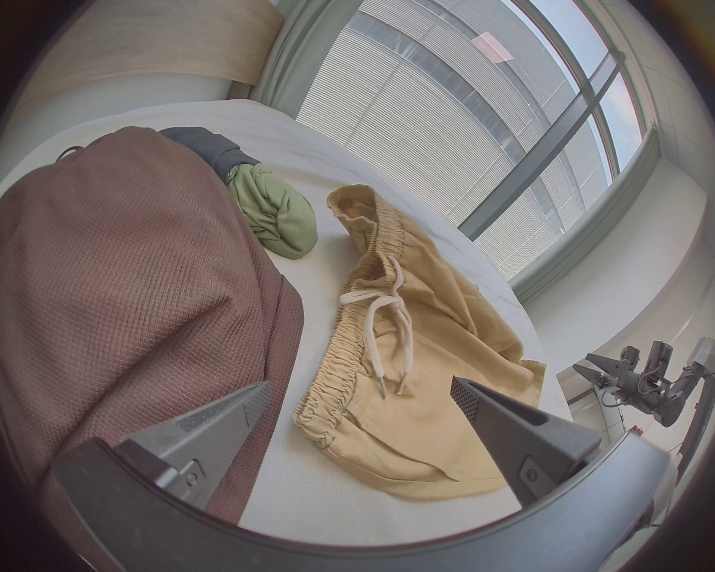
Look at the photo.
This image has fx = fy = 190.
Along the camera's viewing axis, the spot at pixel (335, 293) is 20 cm out.
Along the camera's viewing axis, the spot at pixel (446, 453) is 14 cm out.
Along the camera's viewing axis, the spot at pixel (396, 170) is 108 cm out.
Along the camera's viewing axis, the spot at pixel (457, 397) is 8 cm out.
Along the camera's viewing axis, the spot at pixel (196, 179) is 12 cm out.
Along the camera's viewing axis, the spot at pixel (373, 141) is 96 cm out.
